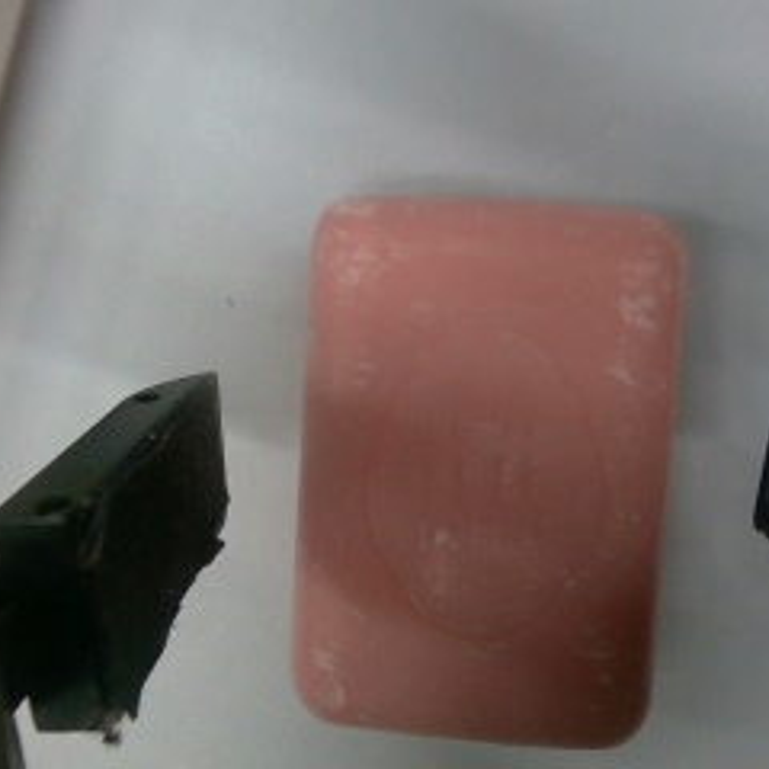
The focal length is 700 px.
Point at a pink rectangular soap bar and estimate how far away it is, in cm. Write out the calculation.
Location: (488, 466)
Opposite edges: (301, 458), (665, 482)
Apparent size = √((665 − 301)² + (482 − 458)²) = 365 px
True size ≈ 5.2 cm
Distance from the camera = focal length × true size / apparent size = 700 × 5.2 / 365 = 10.0 cm
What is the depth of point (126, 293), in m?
0.126
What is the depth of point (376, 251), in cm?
9.8
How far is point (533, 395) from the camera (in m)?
0.096
